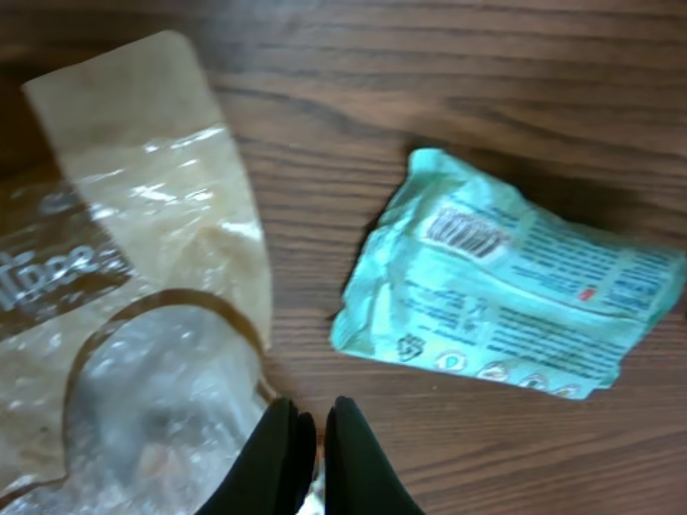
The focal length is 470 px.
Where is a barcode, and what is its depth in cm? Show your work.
Location: (460, 229)
Edges: (434, 220), (499, 246)
Size in the image = sqrt((499 - 434)**2 + (246 - 220)**2) = 70 px
Actual size ~ 2.5 cm
Distance = focal length * actual size / size in the image = 470 * 2.5 / 70 = 16.8 cm
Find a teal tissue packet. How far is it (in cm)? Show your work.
Location: (501, 293)
Edges: (476, 377), (546, 211)
Size in the image = sqrt((546 - 476)**2 + (377 - 211)**2) = 180 px
Actual size ~ 6.6 cm
Distance = focal length * actual size / size in the image = 470 * 6.6 / 180 = 17.2 cm
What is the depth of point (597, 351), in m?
0.18
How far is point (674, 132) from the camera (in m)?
0.18
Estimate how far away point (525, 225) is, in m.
0.16
